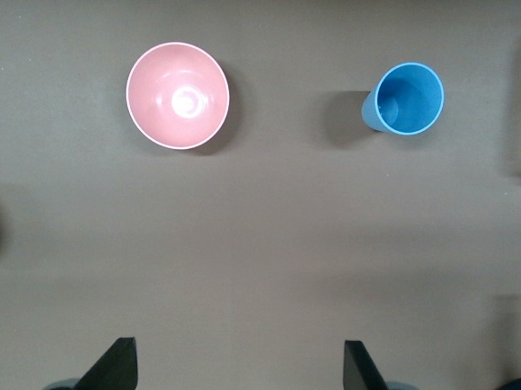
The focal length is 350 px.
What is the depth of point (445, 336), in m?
0.579
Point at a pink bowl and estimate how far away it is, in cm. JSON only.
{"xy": [178, 95], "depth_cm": 50.1}
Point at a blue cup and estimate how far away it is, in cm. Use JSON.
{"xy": [405, 105], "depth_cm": 49.6}
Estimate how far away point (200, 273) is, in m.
0.555
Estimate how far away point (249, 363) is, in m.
0.582
